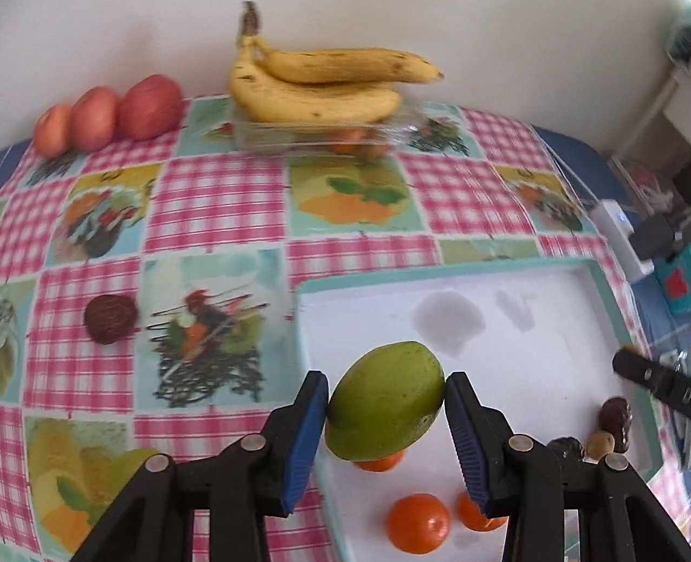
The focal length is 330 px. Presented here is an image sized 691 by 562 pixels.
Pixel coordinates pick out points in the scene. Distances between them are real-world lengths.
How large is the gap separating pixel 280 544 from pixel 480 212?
12.97 inches

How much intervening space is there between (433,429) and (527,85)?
0.505 metres

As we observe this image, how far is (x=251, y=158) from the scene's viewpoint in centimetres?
31.5

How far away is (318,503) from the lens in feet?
0.576

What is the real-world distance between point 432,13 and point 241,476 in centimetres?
47.2

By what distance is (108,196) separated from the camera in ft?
0.866

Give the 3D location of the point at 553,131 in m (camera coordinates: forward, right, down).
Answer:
(0.470, 0.366, -0.276)

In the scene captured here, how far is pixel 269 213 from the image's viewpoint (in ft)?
0.896

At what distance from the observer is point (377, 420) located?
0.333 ft

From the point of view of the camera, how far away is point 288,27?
0.314 meters

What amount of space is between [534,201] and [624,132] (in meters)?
0.427

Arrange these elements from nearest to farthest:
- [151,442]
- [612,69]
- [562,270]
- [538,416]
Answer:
[151,442] → [538,416] → [562,270] → [612,69]

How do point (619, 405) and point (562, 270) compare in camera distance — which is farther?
point (562, 270)

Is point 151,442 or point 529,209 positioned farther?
point 529,209

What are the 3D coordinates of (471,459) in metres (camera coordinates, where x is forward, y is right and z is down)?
(0.075, 0.033, 0.048)

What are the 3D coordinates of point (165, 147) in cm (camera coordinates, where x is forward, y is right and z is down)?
(31.2, -20.5, -14.8)

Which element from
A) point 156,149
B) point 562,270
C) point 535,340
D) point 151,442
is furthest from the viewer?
point 156,149

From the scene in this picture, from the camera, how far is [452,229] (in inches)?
11.42

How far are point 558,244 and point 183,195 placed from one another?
0.382m

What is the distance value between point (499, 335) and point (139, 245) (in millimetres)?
310

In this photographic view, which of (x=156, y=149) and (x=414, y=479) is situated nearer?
(x=414, y=479)

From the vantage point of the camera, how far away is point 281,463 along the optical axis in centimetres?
6.9

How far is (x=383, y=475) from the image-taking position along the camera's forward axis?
7.35 inches
